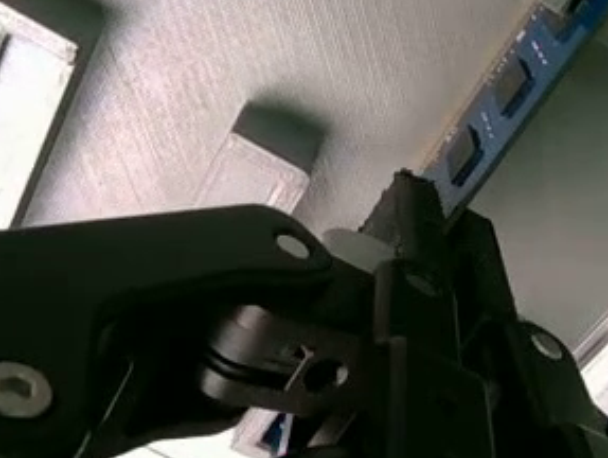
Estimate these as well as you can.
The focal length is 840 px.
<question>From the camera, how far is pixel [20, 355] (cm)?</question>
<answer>About 8.1 cm from the camera.</answer>
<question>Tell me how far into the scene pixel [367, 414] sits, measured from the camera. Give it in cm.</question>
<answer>9.5 cm.</answer>
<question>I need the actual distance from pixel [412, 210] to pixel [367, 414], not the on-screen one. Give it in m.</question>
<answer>0.057 m</answer>
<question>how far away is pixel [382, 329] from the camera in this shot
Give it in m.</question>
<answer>I'd estimate 0.108 m.</answer>
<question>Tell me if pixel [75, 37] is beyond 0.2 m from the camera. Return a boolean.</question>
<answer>False</answer>
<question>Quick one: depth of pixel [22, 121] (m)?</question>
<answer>It's roughly 0.164 m from the lens.</answer>
